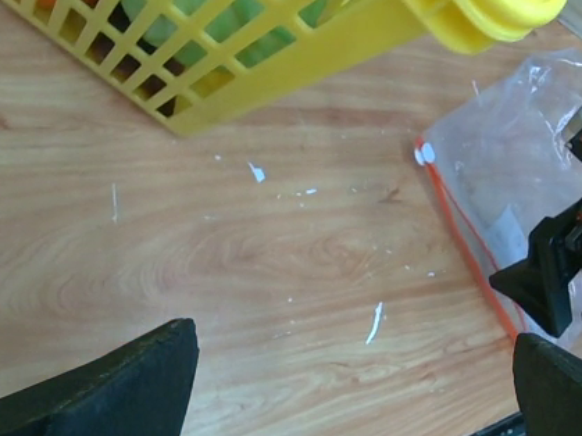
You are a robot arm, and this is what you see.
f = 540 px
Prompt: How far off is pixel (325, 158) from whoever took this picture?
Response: 398 millimeters.

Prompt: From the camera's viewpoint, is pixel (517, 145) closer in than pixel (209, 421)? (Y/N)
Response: N.

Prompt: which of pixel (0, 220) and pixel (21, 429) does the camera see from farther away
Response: Pixel (0, 220).

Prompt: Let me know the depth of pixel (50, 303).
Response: 290 millimeters.

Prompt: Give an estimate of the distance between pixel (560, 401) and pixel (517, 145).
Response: 463 millimeters.

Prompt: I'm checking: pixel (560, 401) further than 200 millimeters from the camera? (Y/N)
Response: N.

